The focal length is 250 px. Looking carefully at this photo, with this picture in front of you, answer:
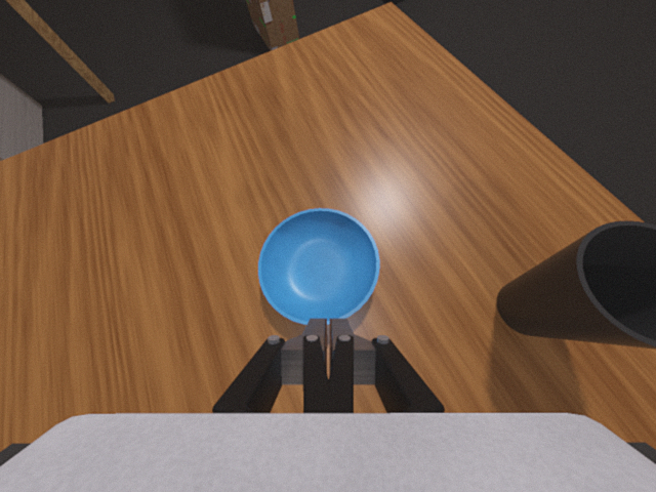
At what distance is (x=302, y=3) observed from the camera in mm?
1733

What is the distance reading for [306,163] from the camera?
1.052 ft

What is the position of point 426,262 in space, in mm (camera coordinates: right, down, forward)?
(102, 17, 260)

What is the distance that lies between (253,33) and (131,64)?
825 mm

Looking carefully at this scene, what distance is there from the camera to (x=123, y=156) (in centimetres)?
35.4

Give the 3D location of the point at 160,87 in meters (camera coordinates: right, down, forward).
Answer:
(-1.023, -0.966, 1.536)

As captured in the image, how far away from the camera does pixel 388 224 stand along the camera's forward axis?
0.916 feet

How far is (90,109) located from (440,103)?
81.69 inches

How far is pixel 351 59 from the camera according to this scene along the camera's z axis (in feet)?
1.266

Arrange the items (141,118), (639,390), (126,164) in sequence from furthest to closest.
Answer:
1. (141,118)
2. (126,164)
3. (639,390)

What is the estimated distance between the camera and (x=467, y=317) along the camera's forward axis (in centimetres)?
23.7

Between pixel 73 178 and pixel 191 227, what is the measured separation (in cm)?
20.5

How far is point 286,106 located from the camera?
1.186 ft

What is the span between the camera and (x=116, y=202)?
12.78 inches

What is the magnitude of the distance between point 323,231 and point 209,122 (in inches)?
9.78

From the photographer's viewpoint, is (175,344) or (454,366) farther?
(175,344)

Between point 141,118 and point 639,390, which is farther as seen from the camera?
point 141,118
